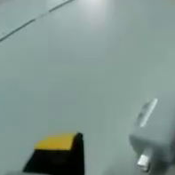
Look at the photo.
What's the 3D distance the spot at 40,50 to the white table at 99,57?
About 13.5 cm.

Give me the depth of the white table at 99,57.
27.7 cm from the camera.

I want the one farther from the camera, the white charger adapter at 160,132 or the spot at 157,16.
Probably the spot at 157,16.

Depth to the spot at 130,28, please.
The depth is 31.6 cm.

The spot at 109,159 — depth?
Roughly 16.0 cm from the viewpoint.

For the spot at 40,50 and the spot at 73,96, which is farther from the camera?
The spot at 40,50.

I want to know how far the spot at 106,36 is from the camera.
Approximately 31.6 cm.

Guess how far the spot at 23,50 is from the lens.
Maybe 37.3 cm.

